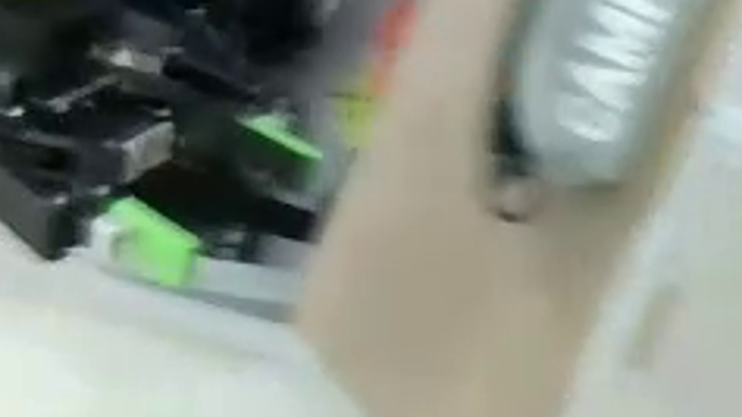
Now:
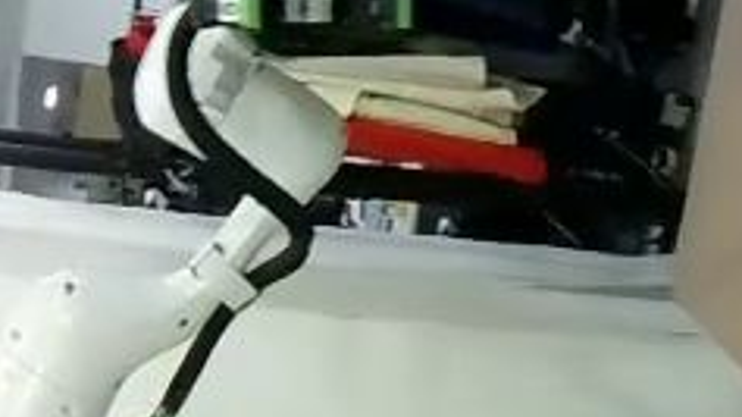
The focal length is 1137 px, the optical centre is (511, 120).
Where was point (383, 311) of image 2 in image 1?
out of view
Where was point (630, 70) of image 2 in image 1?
[243, 65]
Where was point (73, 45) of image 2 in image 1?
out of view
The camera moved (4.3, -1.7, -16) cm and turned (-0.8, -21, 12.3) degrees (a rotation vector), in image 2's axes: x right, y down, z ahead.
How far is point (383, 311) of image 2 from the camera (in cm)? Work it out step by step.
Same point in image 1: out of view, so can't triangulate
Estimated depth ≈ 199.5 cm
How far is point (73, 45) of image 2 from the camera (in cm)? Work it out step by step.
Same point in image 1: out of view, so can't triangulate
Estimated depth ≈ 610.9 cm
